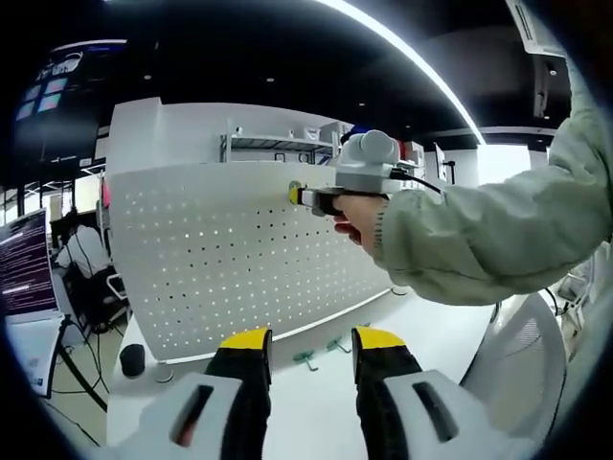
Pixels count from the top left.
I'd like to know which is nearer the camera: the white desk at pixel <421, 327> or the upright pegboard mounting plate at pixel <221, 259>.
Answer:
The nearer one is the upright pegboard mounting plate.
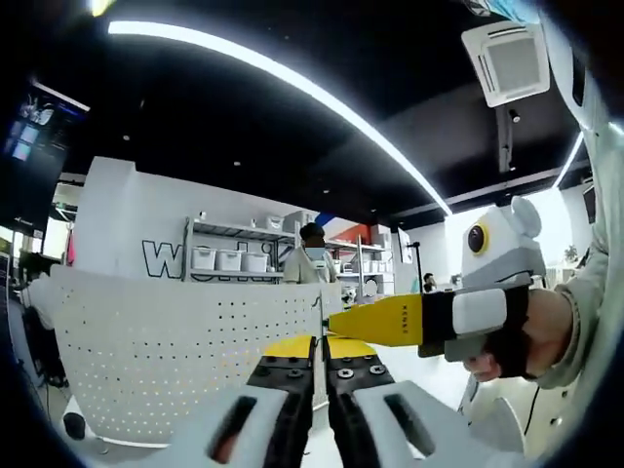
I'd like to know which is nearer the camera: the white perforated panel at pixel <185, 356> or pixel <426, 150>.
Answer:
The nearer one is the white perforated panel at pixel <185, 356>.
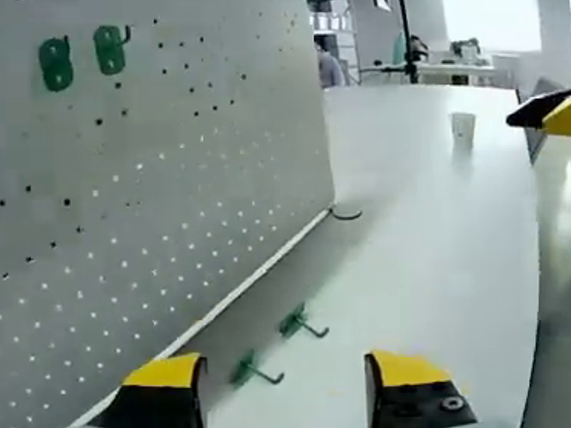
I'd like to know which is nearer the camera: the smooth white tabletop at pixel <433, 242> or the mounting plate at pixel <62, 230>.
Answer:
The nearer one is the mounting plate.
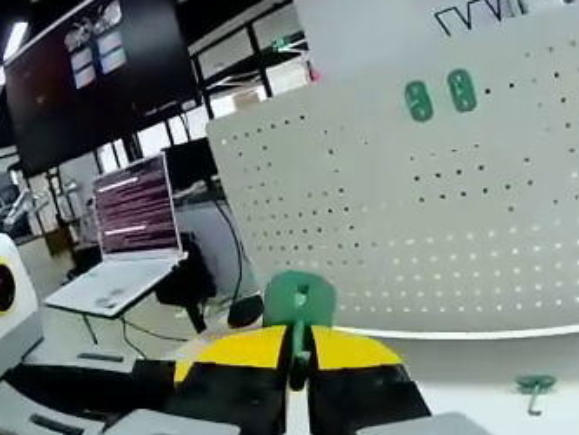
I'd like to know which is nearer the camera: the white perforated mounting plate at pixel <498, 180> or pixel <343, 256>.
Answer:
The nearer one is the white perforated mounting plate at pixel <498, 180>.
